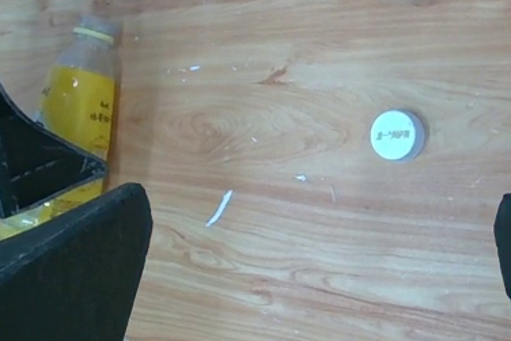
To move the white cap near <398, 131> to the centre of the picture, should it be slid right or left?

left

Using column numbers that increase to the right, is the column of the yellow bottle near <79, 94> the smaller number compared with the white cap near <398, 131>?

yes

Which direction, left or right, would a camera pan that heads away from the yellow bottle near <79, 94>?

right

